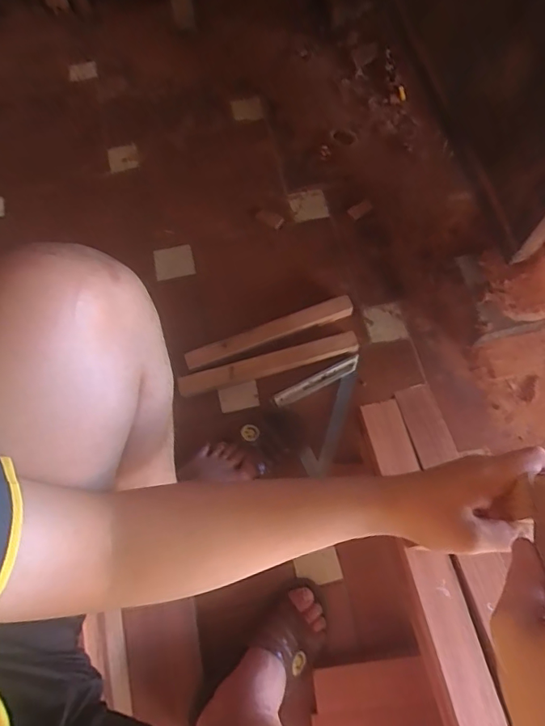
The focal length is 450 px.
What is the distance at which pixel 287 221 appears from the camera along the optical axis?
95.8cm

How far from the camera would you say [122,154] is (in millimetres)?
1054

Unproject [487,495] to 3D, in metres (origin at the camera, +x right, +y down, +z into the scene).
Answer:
(0.158, 0.097, 0.333)

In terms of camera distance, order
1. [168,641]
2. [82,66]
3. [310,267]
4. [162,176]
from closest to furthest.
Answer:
[168,641] → [310,267] → [162,176] → [82,66]

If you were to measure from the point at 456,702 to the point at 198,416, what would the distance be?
0.547 meters

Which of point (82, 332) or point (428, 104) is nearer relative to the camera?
point (82, 332)

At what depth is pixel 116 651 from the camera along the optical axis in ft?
2.022

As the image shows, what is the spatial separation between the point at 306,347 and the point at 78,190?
692 mm

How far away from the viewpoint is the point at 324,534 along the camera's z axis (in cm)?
36.1

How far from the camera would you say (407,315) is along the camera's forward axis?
884 millimetres

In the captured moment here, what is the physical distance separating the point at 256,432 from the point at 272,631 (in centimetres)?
29.1

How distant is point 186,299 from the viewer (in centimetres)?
92.3

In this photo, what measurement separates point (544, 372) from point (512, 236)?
0.865 ft

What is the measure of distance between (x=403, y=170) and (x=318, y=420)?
0.550m

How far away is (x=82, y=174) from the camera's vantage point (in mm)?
1068

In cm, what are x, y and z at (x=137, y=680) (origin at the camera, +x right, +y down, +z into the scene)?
(-18.8, 44.0, 62.8)

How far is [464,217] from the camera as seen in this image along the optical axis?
91.7 cm

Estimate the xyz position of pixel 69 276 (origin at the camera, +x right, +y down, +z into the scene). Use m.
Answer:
(-0.149, -0.064, 0.331)

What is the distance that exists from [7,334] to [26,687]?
0.308m

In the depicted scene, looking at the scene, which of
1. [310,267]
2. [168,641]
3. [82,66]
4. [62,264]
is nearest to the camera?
[62,264]

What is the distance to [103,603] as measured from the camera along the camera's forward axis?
351mm

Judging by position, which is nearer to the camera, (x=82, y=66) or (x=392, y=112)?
(x=392, y=112)

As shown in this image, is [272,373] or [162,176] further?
[162,176]
